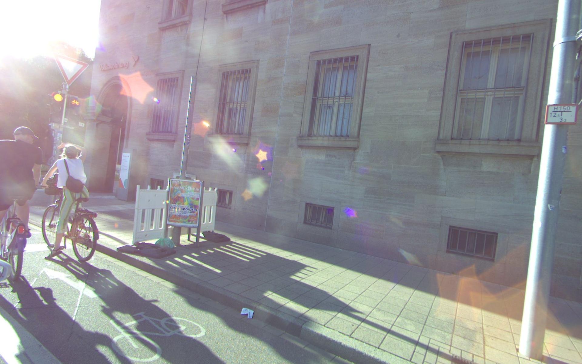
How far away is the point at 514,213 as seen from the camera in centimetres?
552

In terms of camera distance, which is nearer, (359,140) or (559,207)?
(559,207)

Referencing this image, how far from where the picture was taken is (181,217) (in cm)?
576

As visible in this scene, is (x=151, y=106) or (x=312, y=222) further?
(x=151, y=106)

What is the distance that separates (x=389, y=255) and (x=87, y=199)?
19.2 feet

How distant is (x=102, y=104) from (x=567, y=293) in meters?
16.7

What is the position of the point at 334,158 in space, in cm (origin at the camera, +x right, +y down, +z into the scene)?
(105, -75, 743)

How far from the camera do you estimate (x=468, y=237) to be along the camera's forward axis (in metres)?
6.01

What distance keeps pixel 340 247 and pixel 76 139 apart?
4054 centimetres

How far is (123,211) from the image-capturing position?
9.56 metres

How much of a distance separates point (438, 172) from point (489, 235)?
1.48m

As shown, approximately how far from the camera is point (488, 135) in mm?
6030

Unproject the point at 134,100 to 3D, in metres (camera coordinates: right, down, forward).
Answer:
(-6.34, -3.47, 12.01)

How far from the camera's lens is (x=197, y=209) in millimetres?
5822

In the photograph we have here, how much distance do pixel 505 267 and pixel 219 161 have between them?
7.69 m

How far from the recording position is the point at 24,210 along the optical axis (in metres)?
4.09

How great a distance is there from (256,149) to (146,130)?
18.1 feet

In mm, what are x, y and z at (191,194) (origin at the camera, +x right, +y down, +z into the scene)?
(-1959, 75, 5785)

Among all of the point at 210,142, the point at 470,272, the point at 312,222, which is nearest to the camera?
the point at 470,272

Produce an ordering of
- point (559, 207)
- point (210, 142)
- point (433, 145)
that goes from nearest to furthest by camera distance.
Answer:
point (559, 207)
point (433, 145)
point (210, 142)

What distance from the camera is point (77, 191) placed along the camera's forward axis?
4.70m

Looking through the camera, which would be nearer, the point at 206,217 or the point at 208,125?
the point at 206,217

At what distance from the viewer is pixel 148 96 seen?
11619mm
